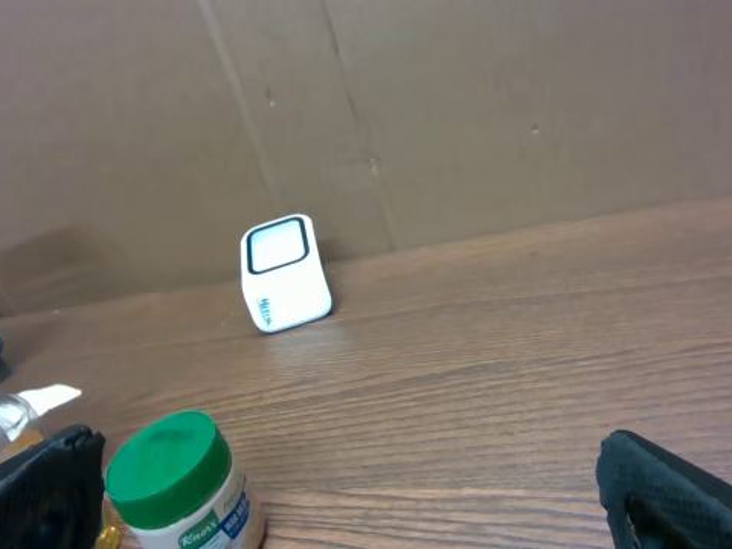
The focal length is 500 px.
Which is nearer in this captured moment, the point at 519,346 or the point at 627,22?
the point at 519,346

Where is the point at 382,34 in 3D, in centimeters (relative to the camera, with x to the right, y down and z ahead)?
(1.7, -26.3, 53.8)

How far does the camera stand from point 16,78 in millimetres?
671

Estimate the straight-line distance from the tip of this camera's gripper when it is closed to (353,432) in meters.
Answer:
0.29

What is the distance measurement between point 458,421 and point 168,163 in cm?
53.6

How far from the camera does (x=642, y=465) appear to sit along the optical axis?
3.19 inches

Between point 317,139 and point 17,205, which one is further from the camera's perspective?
point 17,205

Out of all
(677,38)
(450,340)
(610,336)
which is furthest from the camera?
(677,38)

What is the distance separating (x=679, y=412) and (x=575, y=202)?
32.3 centimetres

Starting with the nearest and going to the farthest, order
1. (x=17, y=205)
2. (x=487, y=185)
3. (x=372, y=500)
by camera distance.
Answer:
(x=372, y=500) → (x=487, y=185) → (x=17, y=205)

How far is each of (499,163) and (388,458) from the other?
0.37 meters

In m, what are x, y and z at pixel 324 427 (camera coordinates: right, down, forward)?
(-0.033, 0.120, 0.386)

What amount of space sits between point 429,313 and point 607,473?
0.40m

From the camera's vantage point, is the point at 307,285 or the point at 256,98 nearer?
the point at 307,285

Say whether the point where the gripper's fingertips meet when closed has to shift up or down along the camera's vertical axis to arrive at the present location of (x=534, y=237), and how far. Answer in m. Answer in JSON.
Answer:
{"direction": "up", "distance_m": 0.078}

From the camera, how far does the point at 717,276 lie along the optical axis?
412 mm

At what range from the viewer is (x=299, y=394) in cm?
43.6

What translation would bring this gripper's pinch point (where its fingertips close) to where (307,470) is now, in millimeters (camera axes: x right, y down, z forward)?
(-41, 105, 257)

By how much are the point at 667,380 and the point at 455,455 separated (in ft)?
0.49

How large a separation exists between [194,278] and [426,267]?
38.3 centimetres

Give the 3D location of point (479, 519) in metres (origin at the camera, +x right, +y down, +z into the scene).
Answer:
(0.064, 0.139, 0.281)

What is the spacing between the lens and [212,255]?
2.416 ft

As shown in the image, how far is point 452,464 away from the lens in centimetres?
32.1

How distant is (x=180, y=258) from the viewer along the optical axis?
0.75 meters

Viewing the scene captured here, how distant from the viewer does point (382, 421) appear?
375 mm

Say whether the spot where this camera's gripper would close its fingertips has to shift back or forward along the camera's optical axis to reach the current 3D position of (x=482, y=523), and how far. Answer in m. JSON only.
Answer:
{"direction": "forward", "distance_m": 0.182}

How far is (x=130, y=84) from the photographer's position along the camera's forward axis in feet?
2.08
